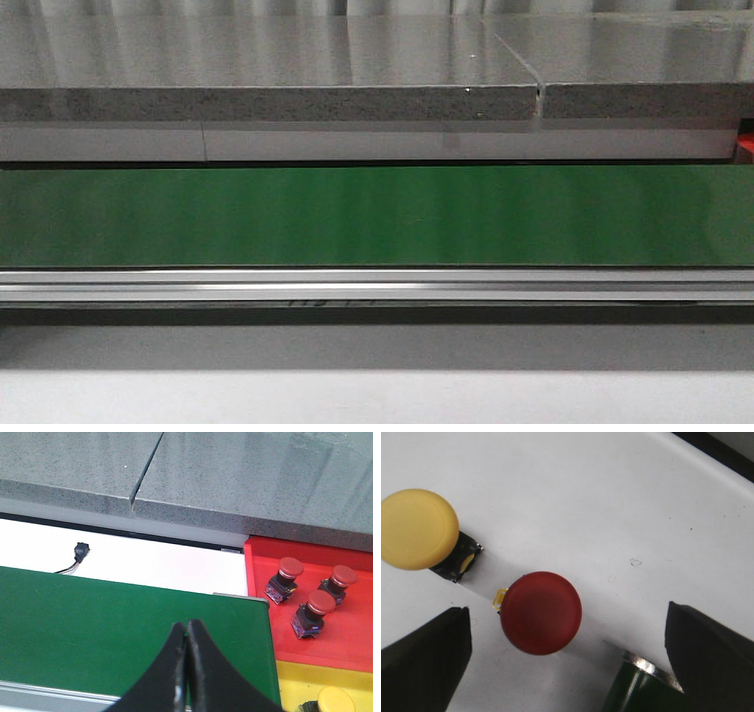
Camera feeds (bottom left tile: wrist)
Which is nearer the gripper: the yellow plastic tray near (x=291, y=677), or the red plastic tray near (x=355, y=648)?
The yellow plastic tray
